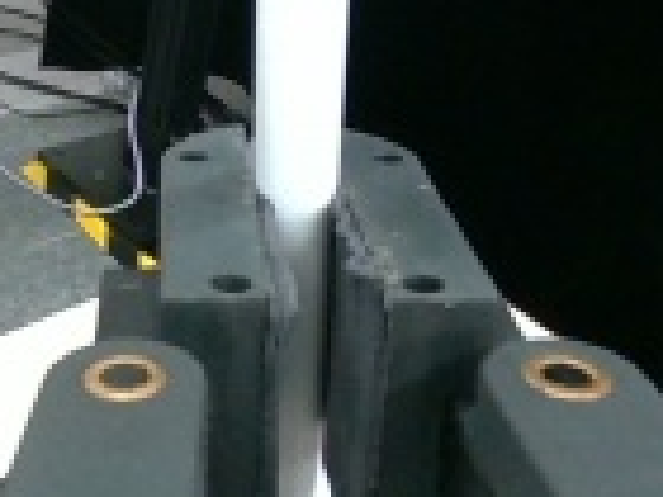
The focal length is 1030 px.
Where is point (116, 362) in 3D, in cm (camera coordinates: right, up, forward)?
(-1.6, -0.8, 7.3)

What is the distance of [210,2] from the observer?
5.055 feet

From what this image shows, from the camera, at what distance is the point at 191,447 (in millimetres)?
65

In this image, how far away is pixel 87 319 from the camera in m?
0.526

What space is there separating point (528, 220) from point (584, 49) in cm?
24.0

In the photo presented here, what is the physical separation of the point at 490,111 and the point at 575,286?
0.244m

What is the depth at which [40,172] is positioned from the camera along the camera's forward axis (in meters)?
1.726

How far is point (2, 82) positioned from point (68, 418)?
2.005 metres

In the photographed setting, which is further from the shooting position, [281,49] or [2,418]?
[2,418]

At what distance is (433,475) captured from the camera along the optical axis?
0.086 meters

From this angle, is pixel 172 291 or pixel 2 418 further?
pixel 2 418

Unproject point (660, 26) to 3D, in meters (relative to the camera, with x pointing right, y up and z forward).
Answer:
(0.357, 0.247, 1.164)

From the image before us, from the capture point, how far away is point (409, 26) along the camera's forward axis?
1.387m

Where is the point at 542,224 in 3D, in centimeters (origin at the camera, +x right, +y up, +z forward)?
(26.1, 3.3, 135.0)

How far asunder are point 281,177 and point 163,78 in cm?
157.2

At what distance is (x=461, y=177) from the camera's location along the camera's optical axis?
1.417 meters

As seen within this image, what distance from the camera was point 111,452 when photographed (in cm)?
6.3

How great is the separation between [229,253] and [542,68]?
1240 mm

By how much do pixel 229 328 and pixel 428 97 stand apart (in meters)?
1.350

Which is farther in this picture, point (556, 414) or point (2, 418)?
point (2, 418)

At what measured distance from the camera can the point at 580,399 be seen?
7.2 cm
